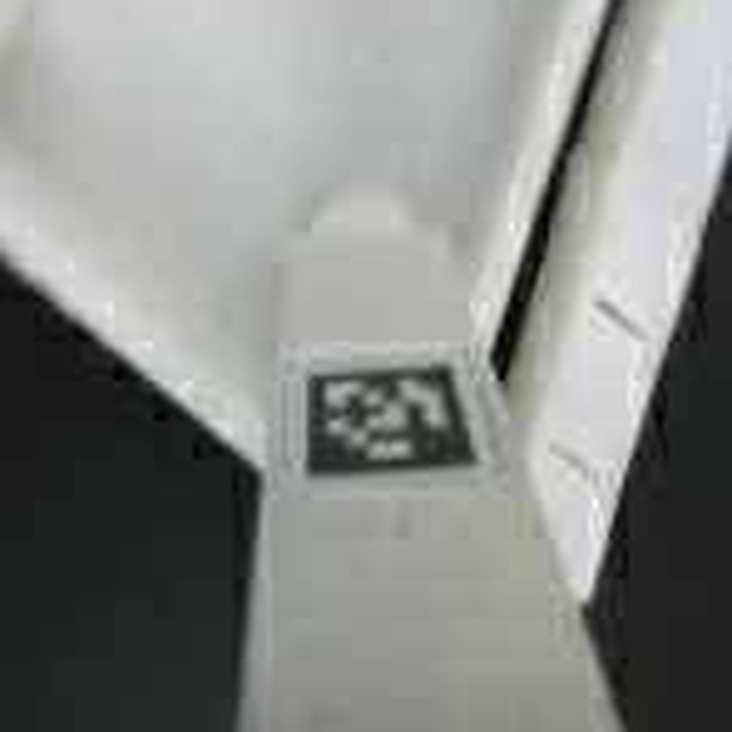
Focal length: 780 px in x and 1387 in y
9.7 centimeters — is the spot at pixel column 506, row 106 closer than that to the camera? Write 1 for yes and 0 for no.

0

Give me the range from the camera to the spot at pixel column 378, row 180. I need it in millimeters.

The spot at pixel column 378, row 180 sits about 188 millimeters away.

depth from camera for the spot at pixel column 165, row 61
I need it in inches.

7.2 inches, roughly.

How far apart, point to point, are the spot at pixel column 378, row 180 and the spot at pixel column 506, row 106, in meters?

0.032 meters

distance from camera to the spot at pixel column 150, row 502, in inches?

Roughly 7.8 inches.

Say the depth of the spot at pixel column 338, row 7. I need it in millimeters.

The depth is 183 millimeters.

